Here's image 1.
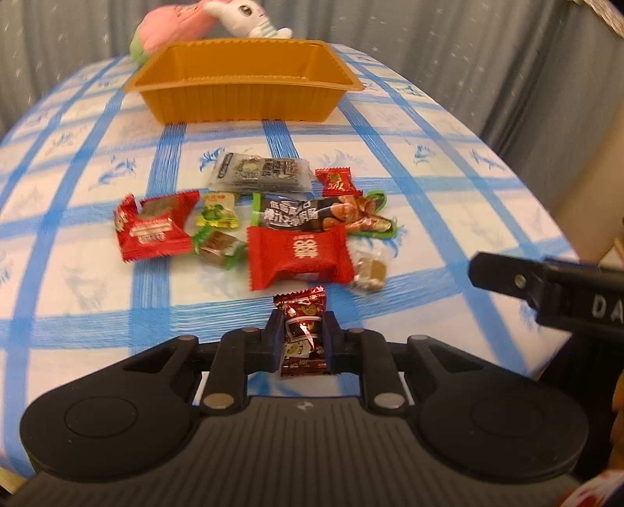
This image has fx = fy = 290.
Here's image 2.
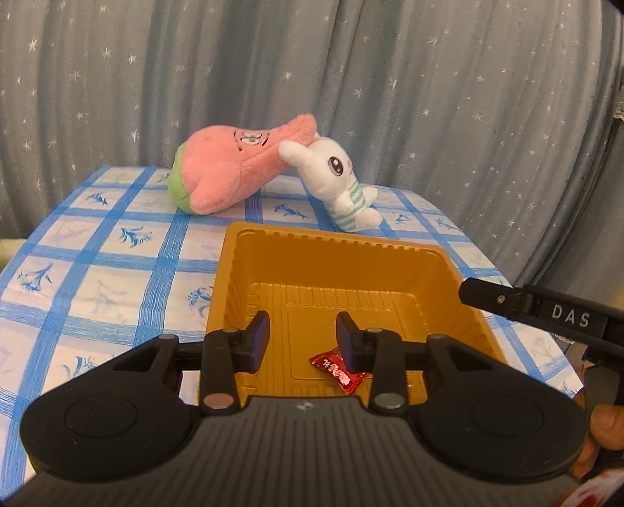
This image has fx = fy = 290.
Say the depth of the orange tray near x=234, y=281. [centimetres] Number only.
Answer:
25.9
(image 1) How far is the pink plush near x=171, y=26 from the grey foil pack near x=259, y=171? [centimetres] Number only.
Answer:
45.3
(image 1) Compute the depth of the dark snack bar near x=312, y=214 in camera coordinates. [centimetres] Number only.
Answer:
20.3
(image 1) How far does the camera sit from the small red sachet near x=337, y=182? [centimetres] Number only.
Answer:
23.6
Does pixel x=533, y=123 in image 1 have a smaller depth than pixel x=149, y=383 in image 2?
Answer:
No
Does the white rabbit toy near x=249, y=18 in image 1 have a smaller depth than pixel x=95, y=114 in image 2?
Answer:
Yes
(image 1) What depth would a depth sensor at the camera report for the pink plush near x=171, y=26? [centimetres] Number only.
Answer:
39.5
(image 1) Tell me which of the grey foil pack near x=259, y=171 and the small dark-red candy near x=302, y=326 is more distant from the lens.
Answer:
grey foil pack
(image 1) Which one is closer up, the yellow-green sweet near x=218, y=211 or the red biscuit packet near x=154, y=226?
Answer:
red biscuit packet
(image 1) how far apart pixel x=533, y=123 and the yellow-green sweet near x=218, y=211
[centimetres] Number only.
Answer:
135.5
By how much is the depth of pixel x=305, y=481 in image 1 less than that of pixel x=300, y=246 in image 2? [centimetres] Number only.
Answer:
28.2
